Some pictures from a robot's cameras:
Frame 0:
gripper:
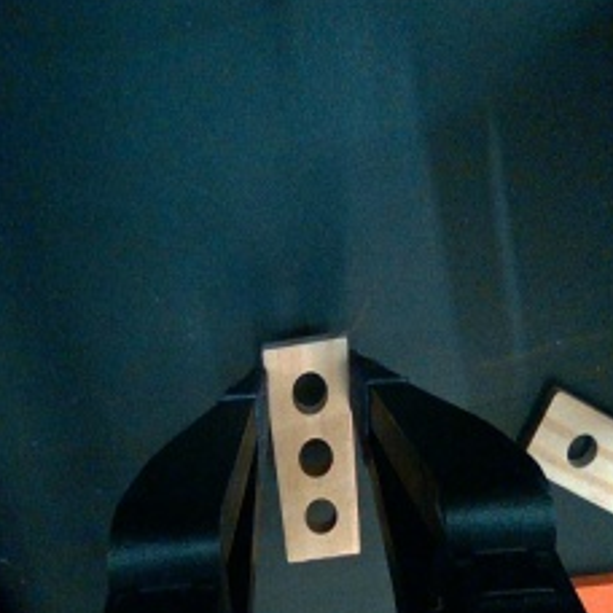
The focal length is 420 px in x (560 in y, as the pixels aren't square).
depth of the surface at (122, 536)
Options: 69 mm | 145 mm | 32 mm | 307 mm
69 mm

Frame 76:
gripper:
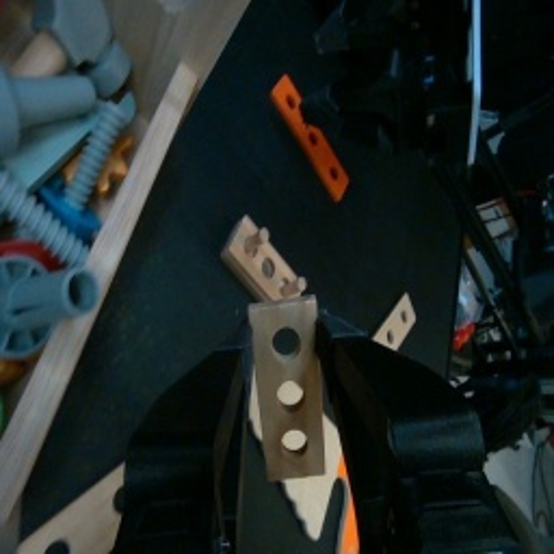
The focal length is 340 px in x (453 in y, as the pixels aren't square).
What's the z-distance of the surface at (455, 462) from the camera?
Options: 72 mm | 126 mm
72 mm

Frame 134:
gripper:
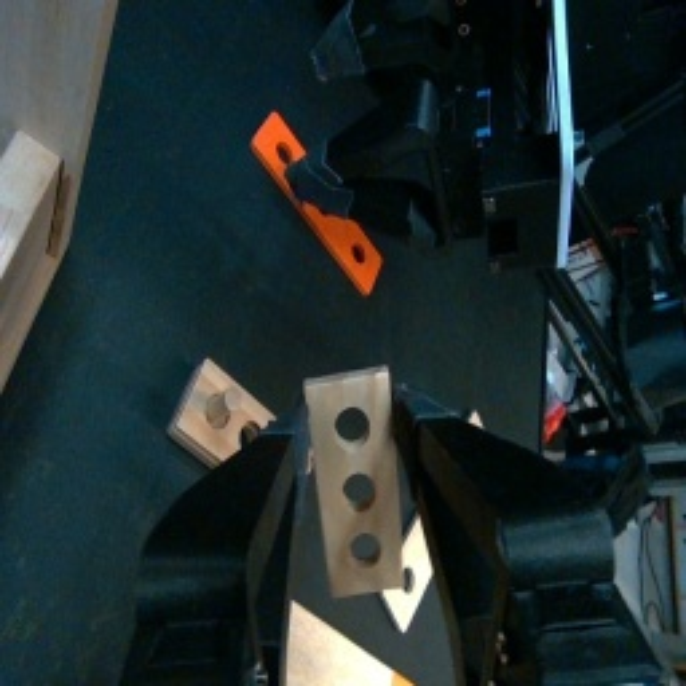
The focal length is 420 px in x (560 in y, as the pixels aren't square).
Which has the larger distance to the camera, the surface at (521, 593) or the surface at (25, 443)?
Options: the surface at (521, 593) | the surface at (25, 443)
the surface at (25, 443)

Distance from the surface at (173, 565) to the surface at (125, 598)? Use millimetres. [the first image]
9 mm

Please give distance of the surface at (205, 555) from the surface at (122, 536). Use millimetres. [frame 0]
14 mm

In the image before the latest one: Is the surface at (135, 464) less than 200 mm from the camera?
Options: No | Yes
Yes

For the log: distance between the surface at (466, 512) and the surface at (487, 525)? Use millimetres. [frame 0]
4 mm

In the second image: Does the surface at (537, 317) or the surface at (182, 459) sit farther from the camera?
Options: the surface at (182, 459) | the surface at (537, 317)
the surface at (537, 317)

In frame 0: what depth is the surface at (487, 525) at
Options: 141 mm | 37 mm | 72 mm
72 mm

